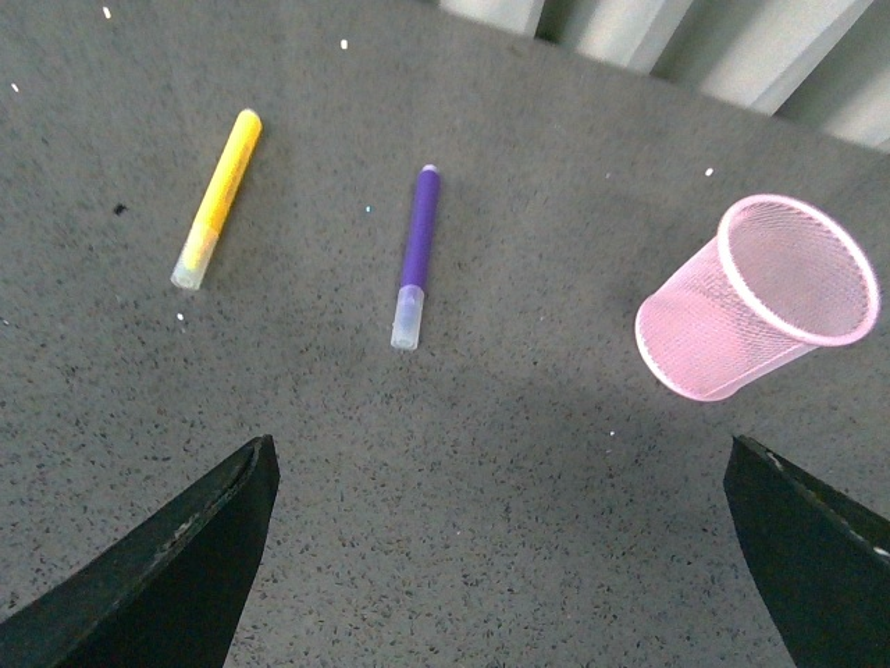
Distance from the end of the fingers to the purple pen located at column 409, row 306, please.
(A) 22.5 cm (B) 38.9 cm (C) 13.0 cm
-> (A) 22.5 cm
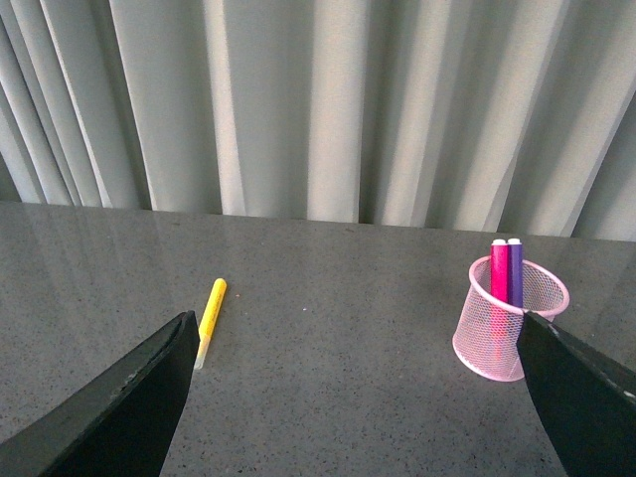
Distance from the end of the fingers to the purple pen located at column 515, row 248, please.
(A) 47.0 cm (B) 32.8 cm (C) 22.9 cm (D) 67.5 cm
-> (B) 32.8 cm
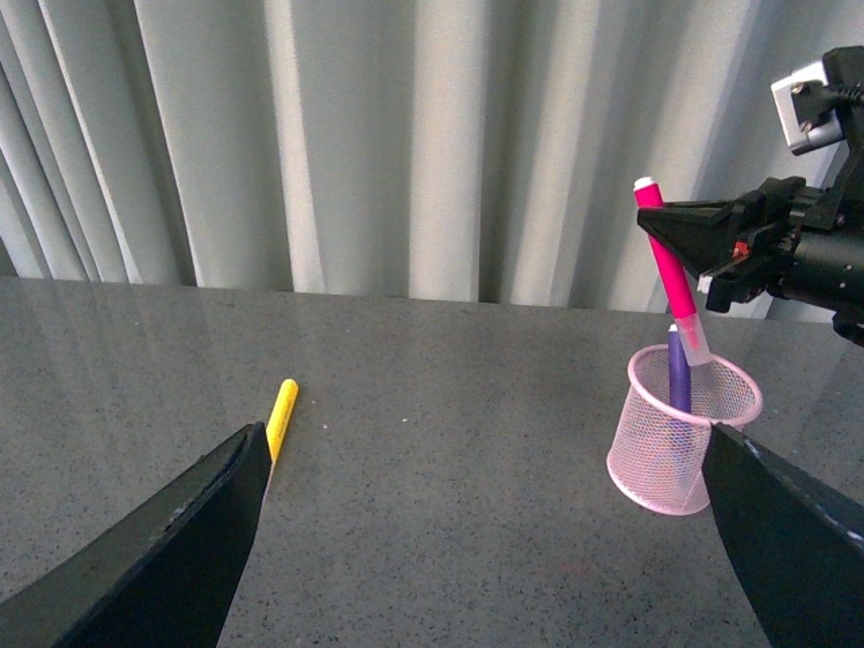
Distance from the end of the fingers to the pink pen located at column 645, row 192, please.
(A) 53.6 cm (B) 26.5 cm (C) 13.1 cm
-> (B) 26.5 cm
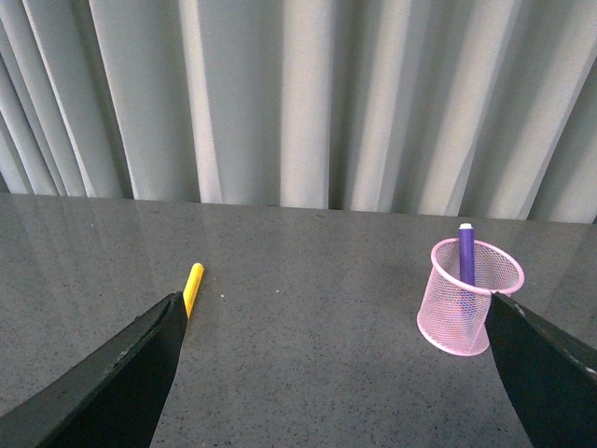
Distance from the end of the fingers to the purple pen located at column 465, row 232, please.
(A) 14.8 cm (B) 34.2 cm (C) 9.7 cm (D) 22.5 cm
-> (B) 34.2 cm
